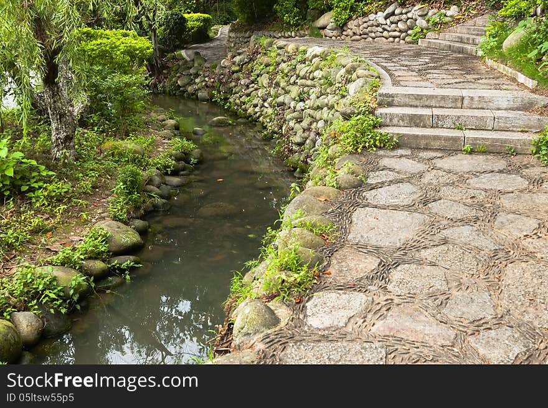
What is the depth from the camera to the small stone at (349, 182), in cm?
404.7
